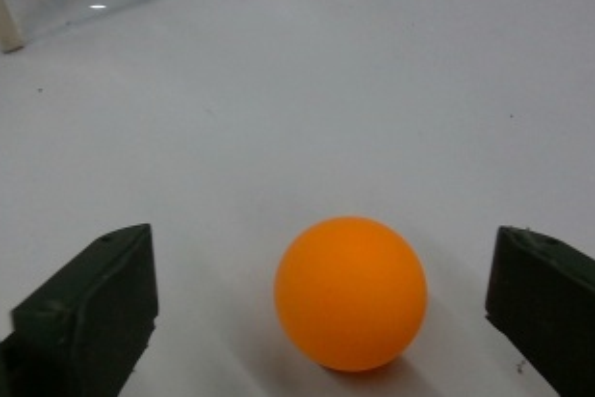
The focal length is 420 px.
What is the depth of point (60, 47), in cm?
20.8
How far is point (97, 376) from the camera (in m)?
0.067
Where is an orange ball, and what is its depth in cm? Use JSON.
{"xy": [351, 291], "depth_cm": 9.5}
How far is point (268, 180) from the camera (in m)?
0.161
